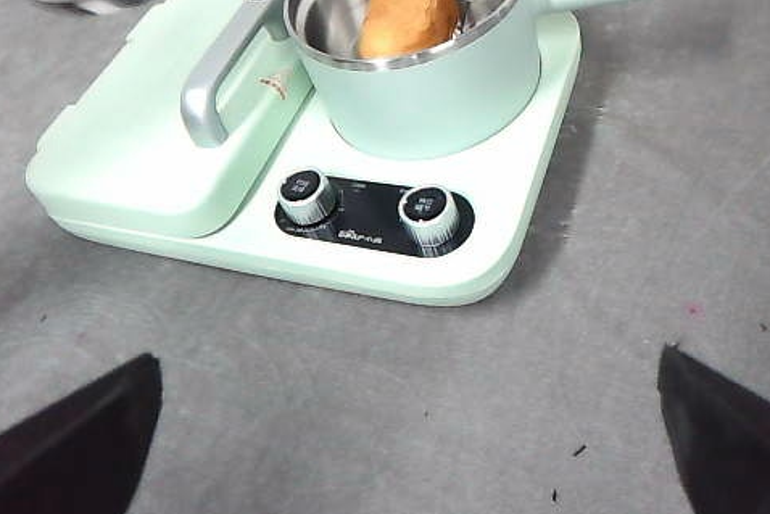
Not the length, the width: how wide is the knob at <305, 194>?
34 millimetres
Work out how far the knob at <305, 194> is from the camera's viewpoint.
449 millimetres
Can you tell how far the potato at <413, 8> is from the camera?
440 millimetres
